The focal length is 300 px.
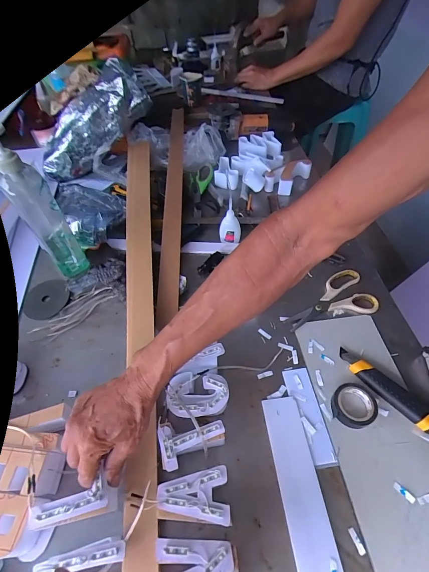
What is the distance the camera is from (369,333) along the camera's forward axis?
519 millimetres

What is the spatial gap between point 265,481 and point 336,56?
4.303 feet

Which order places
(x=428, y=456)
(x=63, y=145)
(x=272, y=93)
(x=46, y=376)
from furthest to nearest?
(x=272, y=93)
(x=63, y=145)
(x=46, y=376)
(x=428, y=456)

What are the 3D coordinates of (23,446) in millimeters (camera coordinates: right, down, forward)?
(-247, 208, 387)

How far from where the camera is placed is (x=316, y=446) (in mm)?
411

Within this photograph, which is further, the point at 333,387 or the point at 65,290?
the point at 65,290

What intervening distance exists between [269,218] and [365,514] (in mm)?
374

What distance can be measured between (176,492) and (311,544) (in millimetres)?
168

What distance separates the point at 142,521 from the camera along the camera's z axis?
351 millimetres

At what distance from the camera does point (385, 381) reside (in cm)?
44.6

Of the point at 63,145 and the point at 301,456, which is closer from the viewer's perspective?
the point at 301,456

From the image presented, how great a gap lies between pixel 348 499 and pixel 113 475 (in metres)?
0.289

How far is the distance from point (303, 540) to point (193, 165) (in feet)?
2.621

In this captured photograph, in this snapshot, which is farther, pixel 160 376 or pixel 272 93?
pixel 272 93

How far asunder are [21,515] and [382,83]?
1.627 metres

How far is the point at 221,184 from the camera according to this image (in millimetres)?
789

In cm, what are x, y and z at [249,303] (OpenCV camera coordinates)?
(3.9, 1.9, 33.4)

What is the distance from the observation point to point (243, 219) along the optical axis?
27.23 inches

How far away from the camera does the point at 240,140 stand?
2.878 feet

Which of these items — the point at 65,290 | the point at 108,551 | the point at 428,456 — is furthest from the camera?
the point at 65,290

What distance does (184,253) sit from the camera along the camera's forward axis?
0.653 meters

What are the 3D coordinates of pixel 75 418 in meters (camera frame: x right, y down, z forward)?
(-0.147, 0.140, 0.317)

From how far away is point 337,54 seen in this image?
3.416 ft
